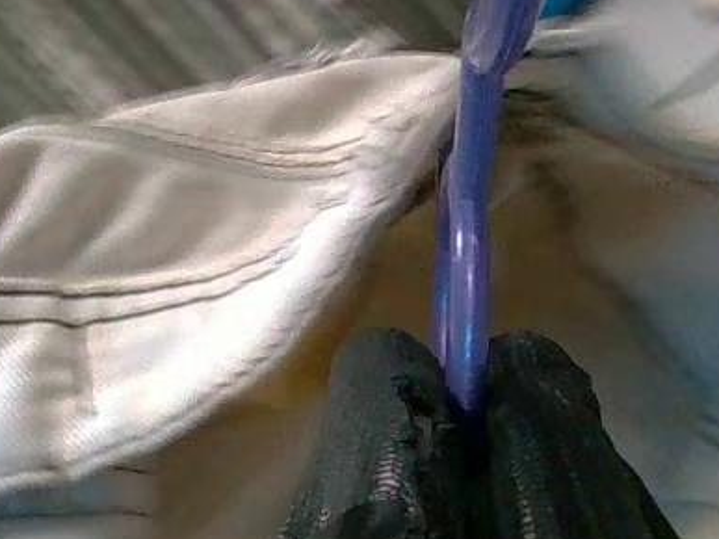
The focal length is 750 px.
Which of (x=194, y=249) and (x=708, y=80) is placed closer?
(x=194, y=249)

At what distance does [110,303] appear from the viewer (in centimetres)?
12.9

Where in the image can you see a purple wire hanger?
[478,119]

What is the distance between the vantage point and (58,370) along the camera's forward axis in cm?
11.7

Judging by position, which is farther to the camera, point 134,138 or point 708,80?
point 708,80

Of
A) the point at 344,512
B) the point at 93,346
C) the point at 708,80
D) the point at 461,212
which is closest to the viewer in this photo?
the point at 344,512

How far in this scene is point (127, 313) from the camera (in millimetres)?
127

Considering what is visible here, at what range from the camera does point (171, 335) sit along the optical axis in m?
0.121

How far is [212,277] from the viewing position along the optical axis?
0.129m

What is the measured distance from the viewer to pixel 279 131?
6.30 inches

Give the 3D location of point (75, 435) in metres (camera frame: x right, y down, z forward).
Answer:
(-0.041, 0.024, 0.108)

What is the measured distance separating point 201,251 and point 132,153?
29mm

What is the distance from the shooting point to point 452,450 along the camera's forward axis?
71 mm

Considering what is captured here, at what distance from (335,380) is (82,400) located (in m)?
0.051

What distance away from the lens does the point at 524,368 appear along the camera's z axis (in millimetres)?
81

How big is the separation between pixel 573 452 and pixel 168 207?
0.324 feet

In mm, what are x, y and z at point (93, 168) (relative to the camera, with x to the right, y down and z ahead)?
(-51, -19, 146)

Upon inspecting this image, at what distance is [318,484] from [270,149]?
100mm
